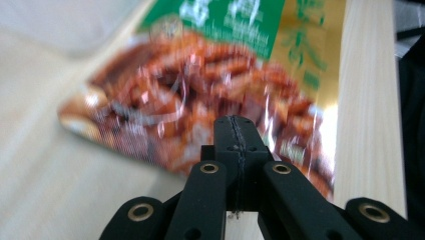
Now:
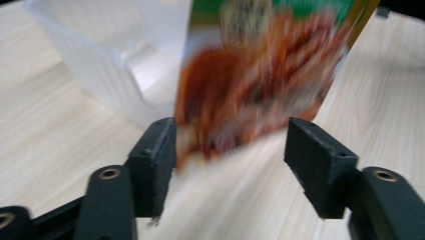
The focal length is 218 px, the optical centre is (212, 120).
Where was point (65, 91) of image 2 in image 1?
out of view
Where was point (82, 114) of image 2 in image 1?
out of view
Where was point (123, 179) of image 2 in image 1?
on the gripper
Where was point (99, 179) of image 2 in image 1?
on the gripper
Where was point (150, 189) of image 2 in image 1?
on the gripper
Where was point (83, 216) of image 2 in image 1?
on the gripper
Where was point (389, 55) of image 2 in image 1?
out of view
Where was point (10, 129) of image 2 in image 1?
out of view
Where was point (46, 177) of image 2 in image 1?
out of view
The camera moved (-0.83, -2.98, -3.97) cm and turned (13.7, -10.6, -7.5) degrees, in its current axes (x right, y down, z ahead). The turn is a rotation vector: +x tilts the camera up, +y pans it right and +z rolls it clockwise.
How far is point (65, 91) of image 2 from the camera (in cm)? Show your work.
Match in image 1: out of view, so can't triangulate
Depth by eye ≈ 23.6 cm
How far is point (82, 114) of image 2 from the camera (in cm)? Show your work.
Match in image 1: out of view, so can't triangulate
Depth by eye ≈ 21.8 cm
